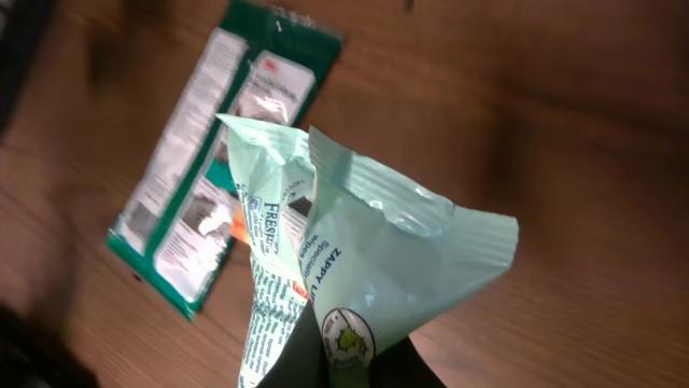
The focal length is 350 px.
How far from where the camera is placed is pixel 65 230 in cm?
42.0

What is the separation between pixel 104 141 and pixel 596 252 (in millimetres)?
498

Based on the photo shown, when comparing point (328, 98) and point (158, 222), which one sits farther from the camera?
point (158, 222)

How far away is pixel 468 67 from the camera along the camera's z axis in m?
0.28

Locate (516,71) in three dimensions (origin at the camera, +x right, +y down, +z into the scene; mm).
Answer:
(135, -93, 267)

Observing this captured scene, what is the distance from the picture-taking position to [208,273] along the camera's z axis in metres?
0.33

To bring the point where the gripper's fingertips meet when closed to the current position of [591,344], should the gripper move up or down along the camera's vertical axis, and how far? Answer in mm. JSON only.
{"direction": "down", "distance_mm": 68}

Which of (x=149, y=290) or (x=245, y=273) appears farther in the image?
(x=149, y=290)

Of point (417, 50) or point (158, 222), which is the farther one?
point (158, 222)

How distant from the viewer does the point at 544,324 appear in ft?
0.80

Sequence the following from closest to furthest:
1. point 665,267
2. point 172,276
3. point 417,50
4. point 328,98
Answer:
point 665,267 < point 417,50 < point 328,98 < point 172,276

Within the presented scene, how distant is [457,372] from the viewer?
260 millimetres

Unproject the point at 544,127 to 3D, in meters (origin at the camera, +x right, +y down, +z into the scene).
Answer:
(0.150, -0.048, 0.257)

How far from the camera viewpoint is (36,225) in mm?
439

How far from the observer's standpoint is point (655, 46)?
0.783ft

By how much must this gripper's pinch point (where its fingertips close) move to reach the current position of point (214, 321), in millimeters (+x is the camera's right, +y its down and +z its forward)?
(-122, 90, 241)

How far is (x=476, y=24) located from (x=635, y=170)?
0.520 feet

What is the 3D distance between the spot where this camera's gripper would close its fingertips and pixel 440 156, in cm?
21.1

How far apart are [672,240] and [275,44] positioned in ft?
1.13

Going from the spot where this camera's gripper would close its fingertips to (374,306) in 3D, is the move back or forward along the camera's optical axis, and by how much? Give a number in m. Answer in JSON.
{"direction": "back", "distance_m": 0.026}

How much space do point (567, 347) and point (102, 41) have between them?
1.877ft

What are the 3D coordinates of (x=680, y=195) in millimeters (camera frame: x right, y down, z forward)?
(221, 2, 226)

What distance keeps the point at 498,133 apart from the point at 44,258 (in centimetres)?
52.8

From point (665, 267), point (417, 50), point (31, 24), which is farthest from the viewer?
point (31, 24)

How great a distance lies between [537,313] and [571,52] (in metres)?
0.19

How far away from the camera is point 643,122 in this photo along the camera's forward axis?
23.7 centimetres

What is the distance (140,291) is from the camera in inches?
14.59
